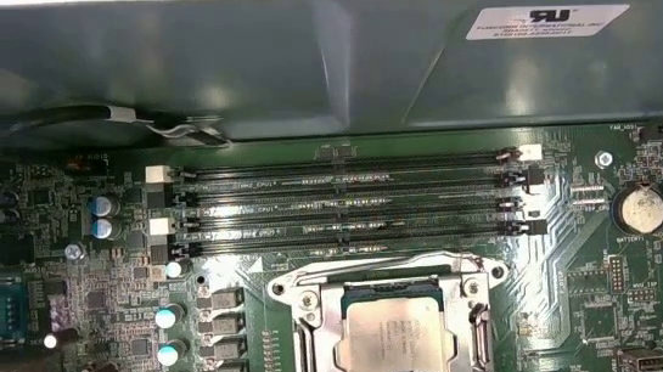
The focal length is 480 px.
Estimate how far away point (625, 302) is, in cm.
21.6
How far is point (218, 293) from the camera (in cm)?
19.6
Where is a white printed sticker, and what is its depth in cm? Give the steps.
Location: (555, 21)
Edge pixels: (473, 24), (611, 19)
Size in the image = √((611 − 473)² + (24 − 19)²) = 138 px
Real size ≈ 2.9 cm
Distance = focal length × real size ÷ size in the image = 480 × 2.9 ÷ 138 = 10.1 cm
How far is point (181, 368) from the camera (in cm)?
20.0
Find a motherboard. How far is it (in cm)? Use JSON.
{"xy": [190, 277], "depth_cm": 20.1}
